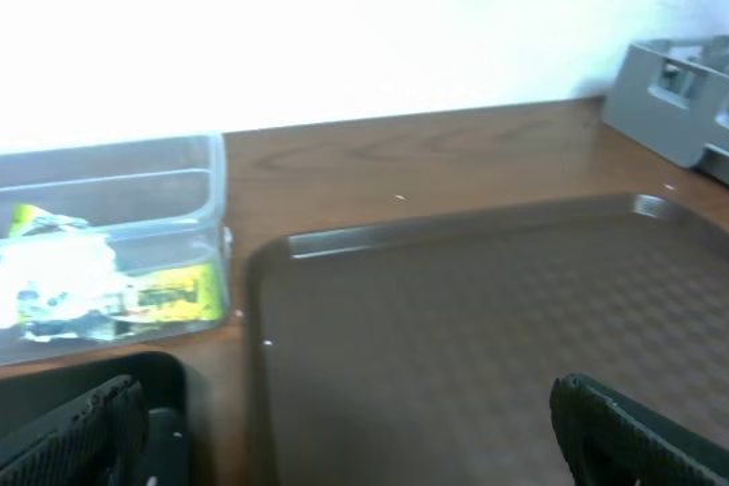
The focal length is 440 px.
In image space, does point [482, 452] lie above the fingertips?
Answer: no
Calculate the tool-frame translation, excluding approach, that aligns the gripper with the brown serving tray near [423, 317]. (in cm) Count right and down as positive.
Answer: 5, 11
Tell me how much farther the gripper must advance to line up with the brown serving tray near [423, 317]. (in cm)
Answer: 19
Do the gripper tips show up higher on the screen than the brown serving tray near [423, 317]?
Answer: no
